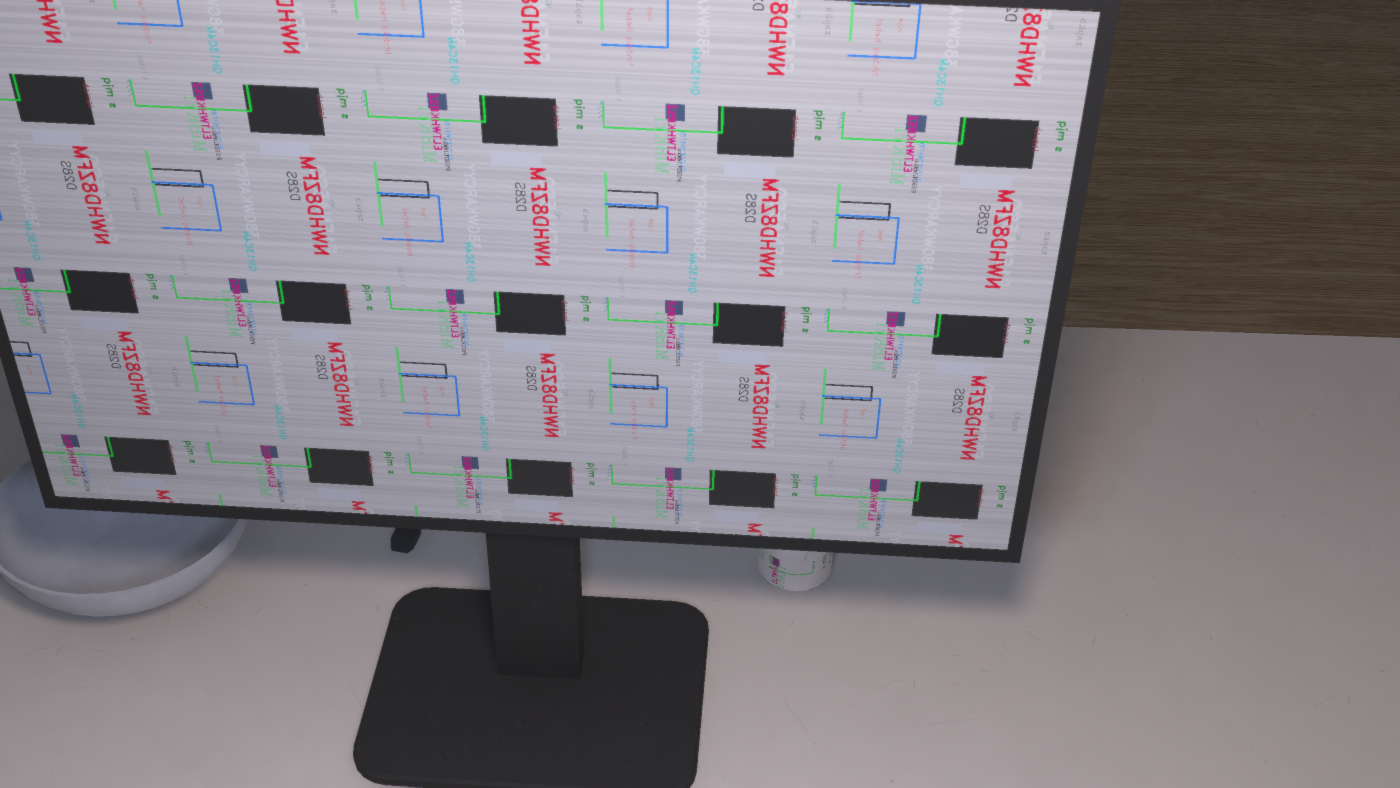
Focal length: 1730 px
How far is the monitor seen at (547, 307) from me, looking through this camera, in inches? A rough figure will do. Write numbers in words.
thirty-seven inches

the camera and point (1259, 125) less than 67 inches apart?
no

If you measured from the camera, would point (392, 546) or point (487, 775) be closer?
point (487, 775)

